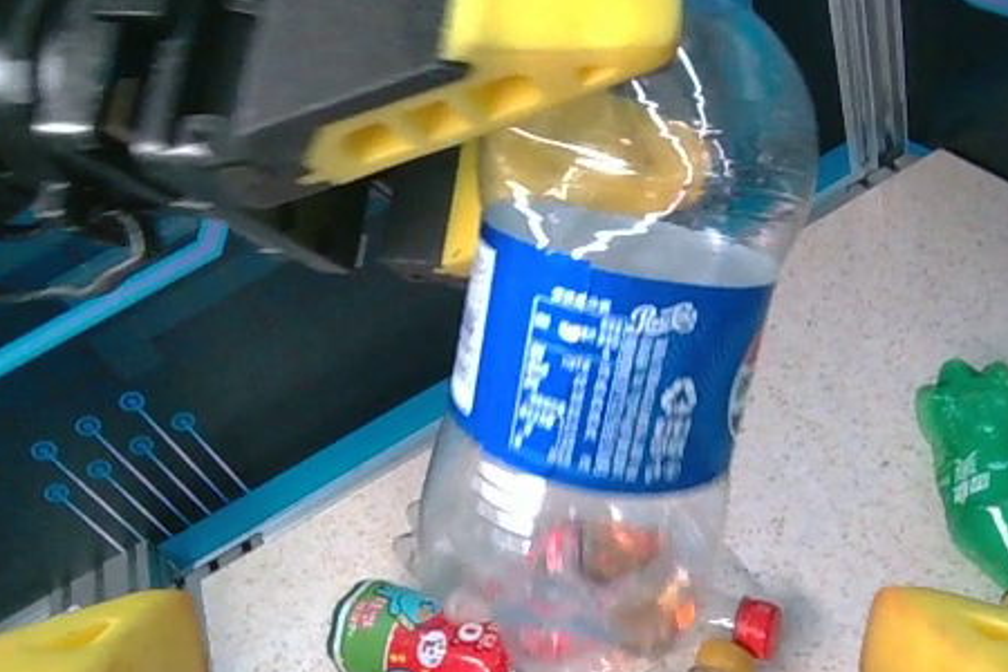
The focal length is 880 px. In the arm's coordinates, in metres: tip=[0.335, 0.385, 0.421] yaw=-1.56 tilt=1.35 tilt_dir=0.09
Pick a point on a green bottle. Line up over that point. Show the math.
Green bottle: pixel (986, 480)
Going straight down, the gripper lands: below the image
Error right in the image ≈ 0.144 m
Error up in the image ≈ 0.243 m
Image right, in the arm's axes = (cos(yaw), sin(yaw)) = (cos(-1.56), sin(-1.56)) = (0.011, -1.000)
Image up, in the arm's axes = (-sin(yaw), cos(yaw)) = (1.000, 0.011)
Move = error right * image right + error up * image up = 0.144 * (0.011, -1.000) + 0.243 * (1.000, 0.011) = (0.245, -0.141) m
Target = tip + move = (0.335, 0.385) + (0.245, -0.141) = (0.580, 0.244) m
Distance to move = sqrt(0.245^2 + (-0.141)^2) = 0.283 m
Lined up before the move (within 0.02 m)? 0.283 >= 0.02, so no
